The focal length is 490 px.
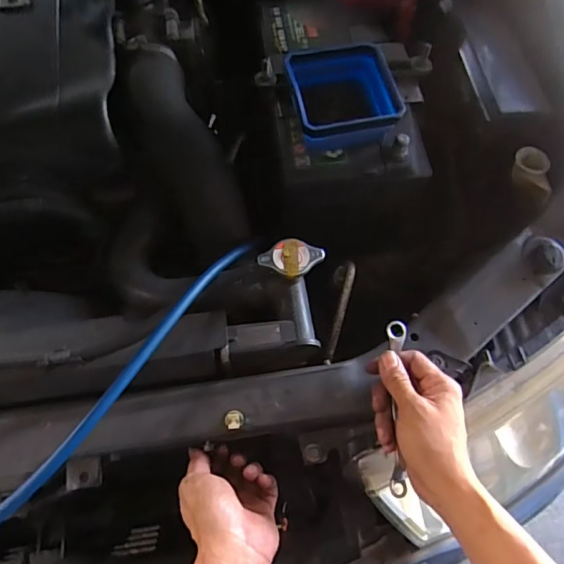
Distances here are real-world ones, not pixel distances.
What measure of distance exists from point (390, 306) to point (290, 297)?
27.6cm

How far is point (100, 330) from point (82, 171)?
0.180 meters

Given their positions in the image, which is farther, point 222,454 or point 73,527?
point 73,527

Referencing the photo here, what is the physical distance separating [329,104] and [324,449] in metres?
0.379

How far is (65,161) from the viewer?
0.531 metres

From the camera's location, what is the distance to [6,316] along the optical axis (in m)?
0.502

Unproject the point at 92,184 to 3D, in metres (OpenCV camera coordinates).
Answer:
(-0.212, -0.109, 0.545)

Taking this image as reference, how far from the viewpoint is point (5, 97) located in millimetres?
532

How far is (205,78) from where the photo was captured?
2.057ft

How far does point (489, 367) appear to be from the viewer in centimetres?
52.1

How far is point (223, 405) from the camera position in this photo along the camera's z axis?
48.9cm

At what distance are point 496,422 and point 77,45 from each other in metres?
0.630

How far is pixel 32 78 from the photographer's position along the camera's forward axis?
1.761 feet

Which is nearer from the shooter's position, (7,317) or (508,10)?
(7,317)

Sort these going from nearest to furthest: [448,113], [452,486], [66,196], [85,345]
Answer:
[452,486] → [85,345] → [66,196] → [448,113]

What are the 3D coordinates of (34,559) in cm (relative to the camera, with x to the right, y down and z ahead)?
(-32.1, 36.0, 63.2)

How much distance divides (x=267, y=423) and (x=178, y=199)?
27.5cm

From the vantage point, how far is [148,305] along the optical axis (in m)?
0.541

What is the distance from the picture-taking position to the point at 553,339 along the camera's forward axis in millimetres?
540

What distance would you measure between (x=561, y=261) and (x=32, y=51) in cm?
62.5

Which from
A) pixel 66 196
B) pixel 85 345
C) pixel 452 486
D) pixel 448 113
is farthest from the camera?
pixel 448 113

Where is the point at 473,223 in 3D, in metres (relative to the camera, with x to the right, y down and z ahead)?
(0.253, -0.078, 0.646)
